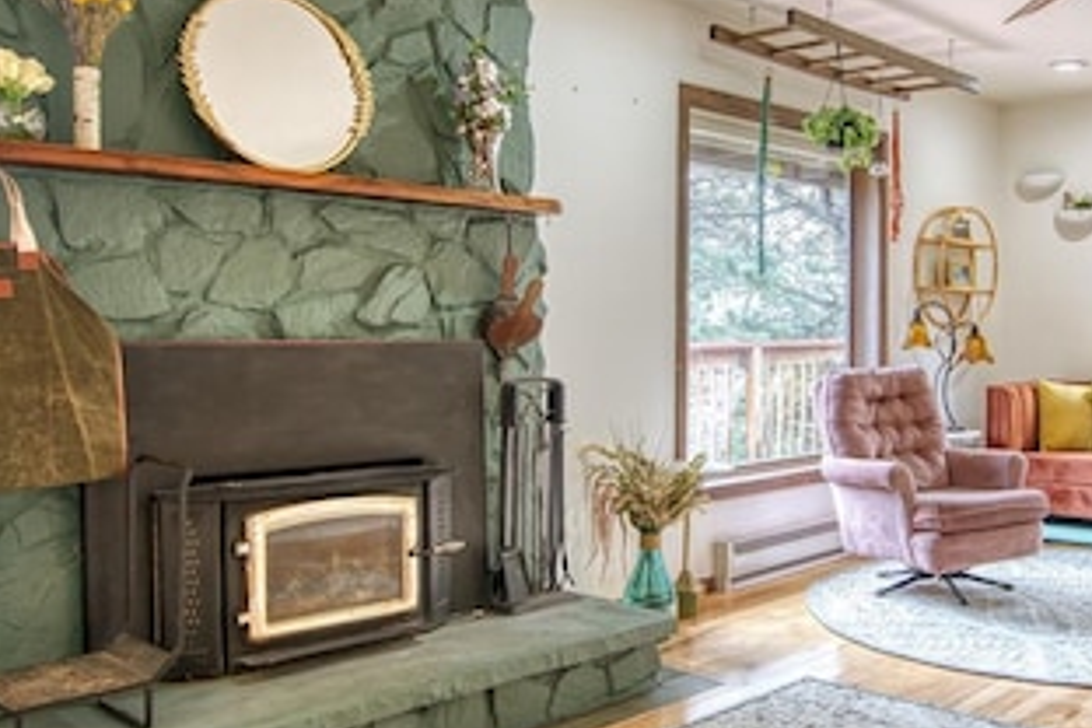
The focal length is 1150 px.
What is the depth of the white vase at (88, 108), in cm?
288.7
